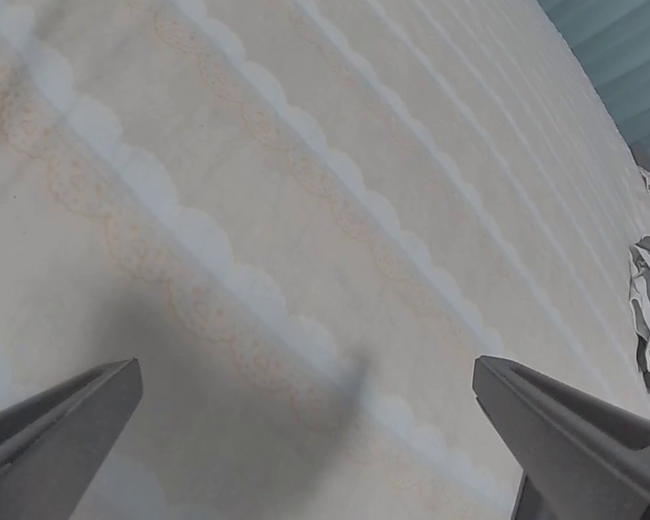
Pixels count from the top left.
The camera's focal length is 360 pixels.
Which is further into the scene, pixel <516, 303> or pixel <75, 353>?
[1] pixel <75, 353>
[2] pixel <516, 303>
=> 2
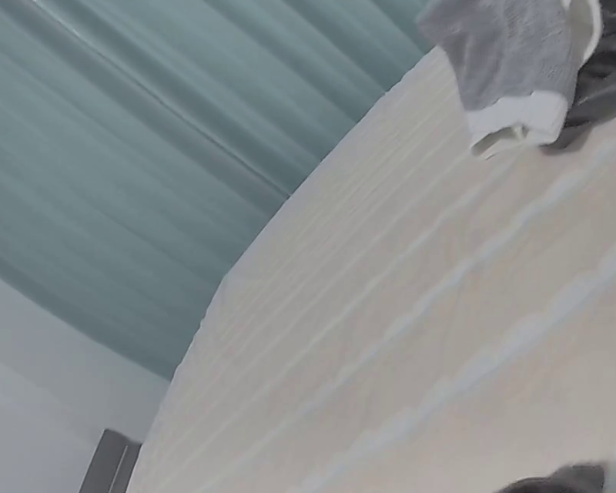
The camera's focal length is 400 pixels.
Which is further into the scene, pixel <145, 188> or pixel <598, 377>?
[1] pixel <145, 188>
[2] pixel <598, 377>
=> 1
